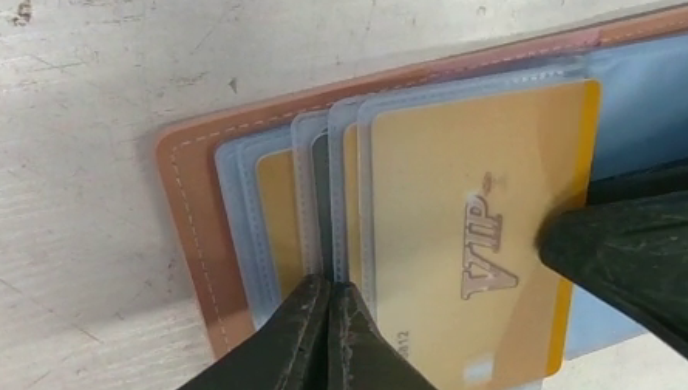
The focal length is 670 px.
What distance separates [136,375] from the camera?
0.16 metres

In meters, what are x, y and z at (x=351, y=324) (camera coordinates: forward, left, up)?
(0.110, -0.001, -0.021)

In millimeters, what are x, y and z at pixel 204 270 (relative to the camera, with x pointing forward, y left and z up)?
(148, 31, -17)

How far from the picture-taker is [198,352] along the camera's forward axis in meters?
0.16

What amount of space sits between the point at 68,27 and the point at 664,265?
0.424 ft

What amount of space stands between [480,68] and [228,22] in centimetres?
5.6

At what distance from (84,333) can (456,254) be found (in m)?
0.09

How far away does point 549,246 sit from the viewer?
6.23 inches

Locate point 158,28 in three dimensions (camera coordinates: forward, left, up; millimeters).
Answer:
(122, 33, 30)

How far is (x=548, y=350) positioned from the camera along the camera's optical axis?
7.26 inches

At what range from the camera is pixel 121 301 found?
0.484 ft

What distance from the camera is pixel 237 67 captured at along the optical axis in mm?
130

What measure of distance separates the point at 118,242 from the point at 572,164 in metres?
0.10

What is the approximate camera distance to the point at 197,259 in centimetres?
14.7

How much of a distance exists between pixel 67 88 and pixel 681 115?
0.469 ft

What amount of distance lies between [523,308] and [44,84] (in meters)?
0.12

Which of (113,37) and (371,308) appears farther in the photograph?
(371,308)

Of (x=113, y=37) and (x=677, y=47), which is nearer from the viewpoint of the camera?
(x=113, y=37)

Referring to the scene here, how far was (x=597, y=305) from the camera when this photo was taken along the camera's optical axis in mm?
196

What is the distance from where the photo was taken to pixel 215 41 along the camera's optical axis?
0.13m
